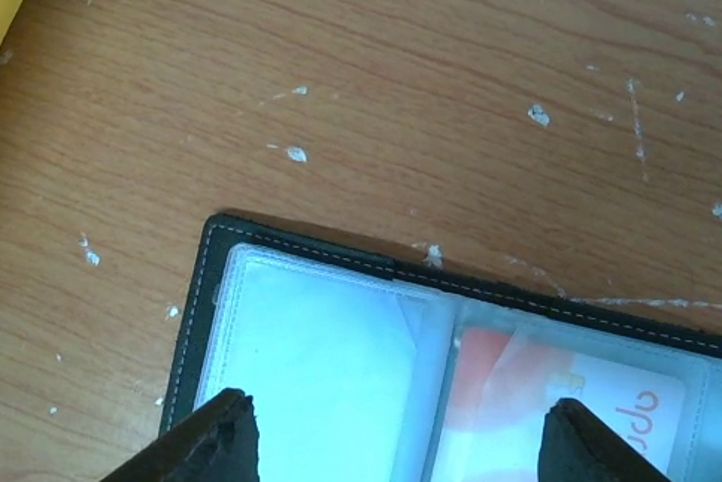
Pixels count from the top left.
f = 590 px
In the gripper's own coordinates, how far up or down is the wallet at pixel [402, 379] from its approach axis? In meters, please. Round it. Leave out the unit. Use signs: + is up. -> -0.03
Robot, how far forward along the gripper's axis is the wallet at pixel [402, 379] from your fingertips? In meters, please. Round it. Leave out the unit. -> 0.04
